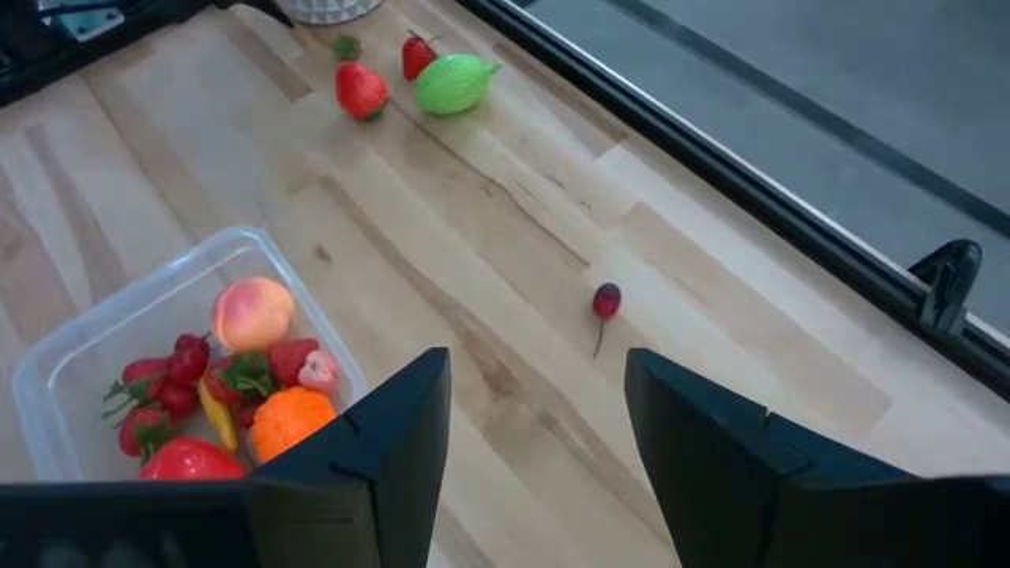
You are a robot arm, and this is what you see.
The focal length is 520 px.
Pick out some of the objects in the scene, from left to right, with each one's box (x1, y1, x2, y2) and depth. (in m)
clear plastic container: [13, 227, 366, 481]; 0.320 m
red strawberry: [103, 358, 167, 418]; 0.335 m
red strawberry: [118, 407, 175, 459]; 0.322 m
shiny red toy fruit: [140, 437, 245, 481]; 0.296 m
yellow toy banana: [197, 377, 238, 451]; 0.335 m
red strawberry: [204, 357, 241, 407]; 0.332 m
toy peach: [210, 276, 295, 352]; 0.341 m
orange toy fruit: [249, 387, 338, 464]; 0.314 m
red strawberry: [268, 339, 319, 388]; 0.339 m
red strawberry: [335, 62, 388, 120]; 0.446 m
red strawberry: [401, 32, 437, 80]; 0.478 m
green toy fruit: [415, 54, 500, 115]; 0.439 m

